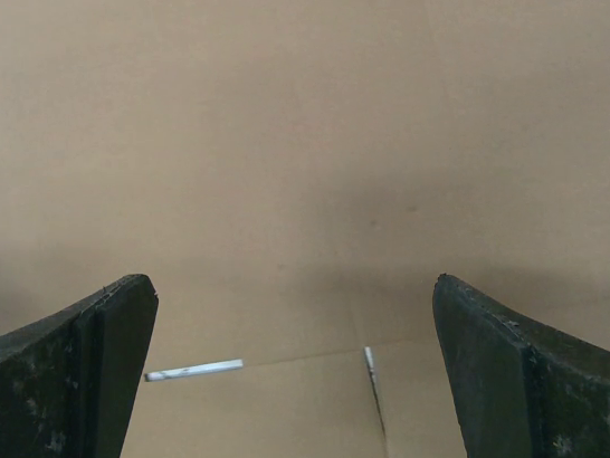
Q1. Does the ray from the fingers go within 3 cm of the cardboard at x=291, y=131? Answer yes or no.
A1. yes

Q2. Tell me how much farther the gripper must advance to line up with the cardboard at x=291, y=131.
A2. approximately 0.09 m

